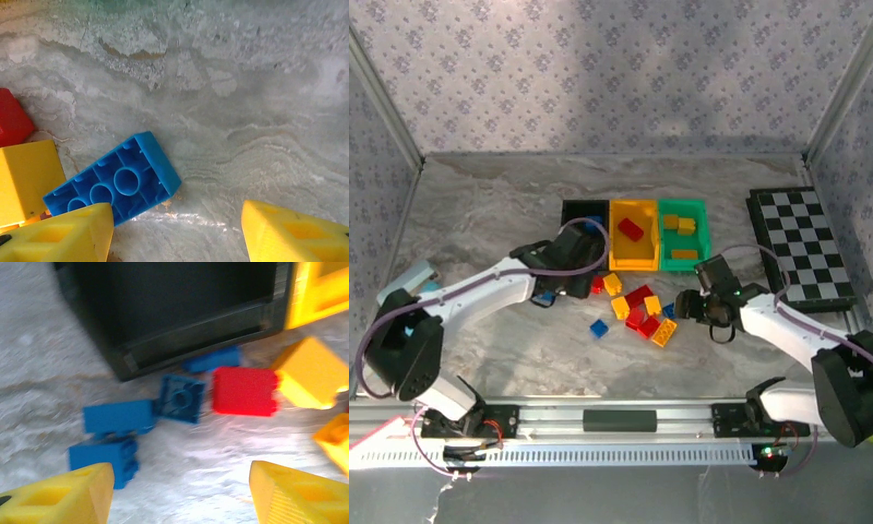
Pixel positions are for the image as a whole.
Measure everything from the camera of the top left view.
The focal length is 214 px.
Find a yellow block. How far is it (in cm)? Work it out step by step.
Location: (27, 172)
Endpoints: (33, 142), (33, 217)
Size in pixels = 217 - 142 = 75 px
Real size ~ 4.0 cm
Distance from the camera = focal length * real size / size in pixels = 214 * 4.0 / 75 = 11.4 cm
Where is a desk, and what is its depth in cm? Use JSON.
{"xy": [245, 109], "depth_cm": 10.3}
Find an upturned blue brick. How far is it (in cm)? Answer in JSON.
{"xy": [114, 183], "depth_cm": 9.8}
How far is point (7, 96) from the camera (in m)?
0.13
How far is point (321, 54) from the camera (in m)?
0.09
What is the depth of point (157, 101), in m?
0.11
